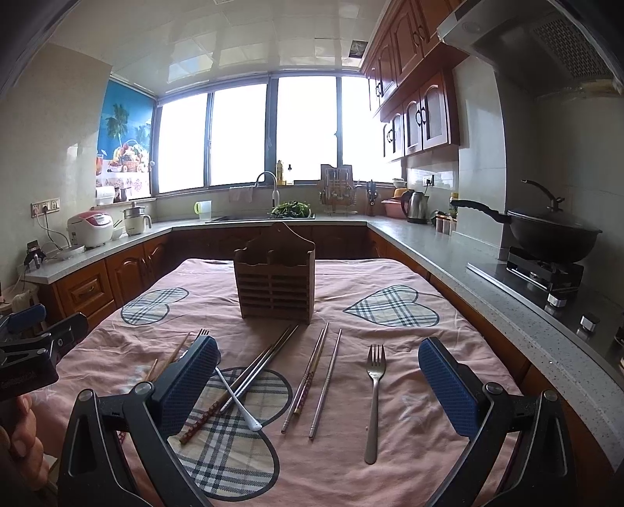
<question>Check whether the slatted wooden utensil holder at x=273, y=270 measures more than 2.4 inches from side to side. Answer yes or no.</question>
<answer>Yes.</answer>
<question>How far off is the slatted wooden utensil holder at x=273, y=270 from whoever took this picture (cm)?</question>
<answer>42.6 centimetres.</answer>
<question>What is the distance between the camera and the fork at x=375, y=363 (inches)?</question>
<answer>12.8 inches.</answer>
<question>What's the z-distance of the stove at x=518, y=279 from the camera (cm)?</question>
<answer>47.1 centimetres.</answer>
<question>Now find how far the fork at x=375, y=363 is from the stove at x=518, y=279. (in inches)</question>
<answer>19.1 inches.</answer>
